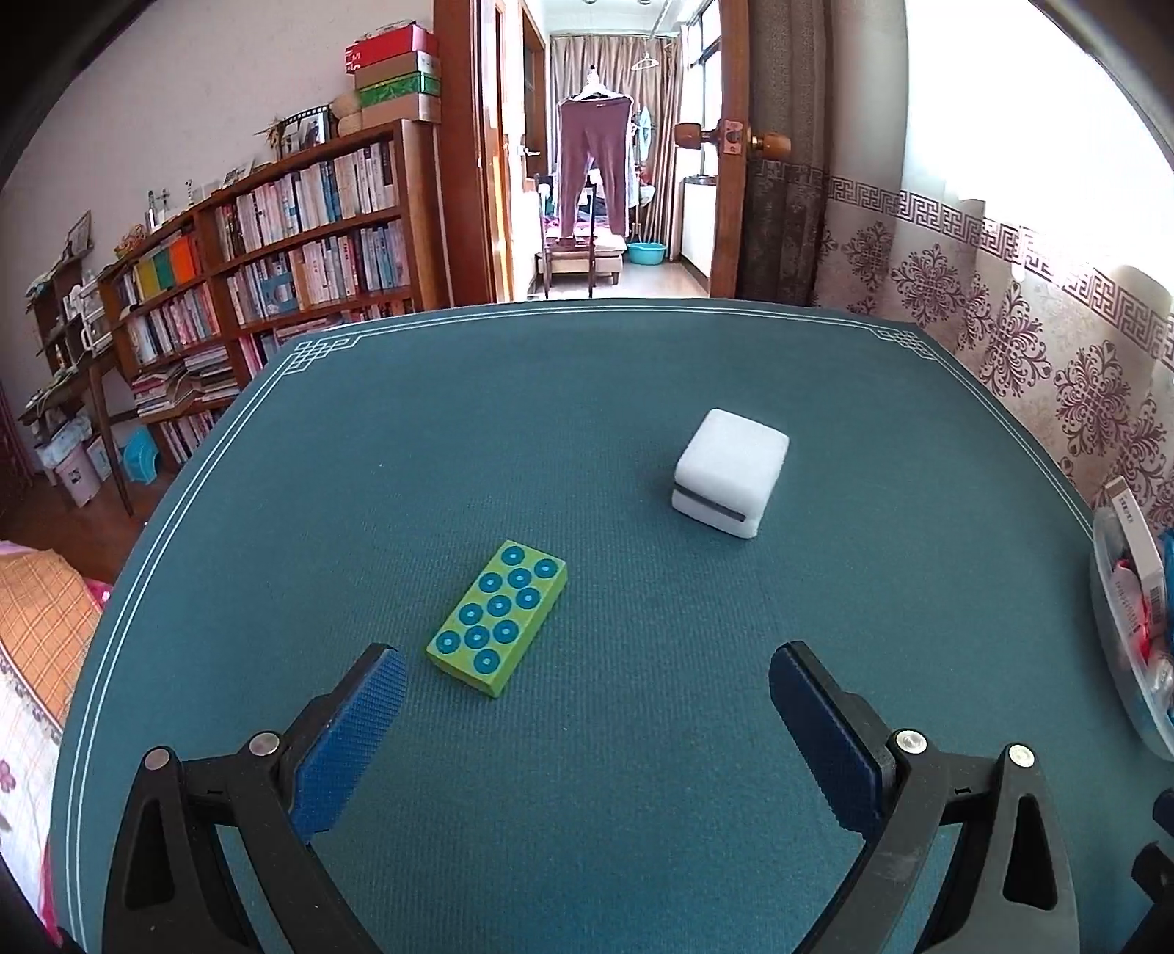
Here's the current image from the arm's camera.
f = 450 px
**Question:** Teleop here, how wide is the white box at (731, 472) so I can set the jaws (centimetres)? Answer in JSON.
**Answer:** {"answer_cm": 4.5}

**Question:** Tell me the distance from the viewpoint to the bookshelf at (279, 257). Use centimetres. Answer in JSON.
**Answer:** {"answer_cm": 100.6}

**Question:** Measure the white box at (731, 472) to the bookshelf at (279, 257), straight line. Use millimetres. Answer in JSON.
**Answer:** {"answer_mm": 1549}

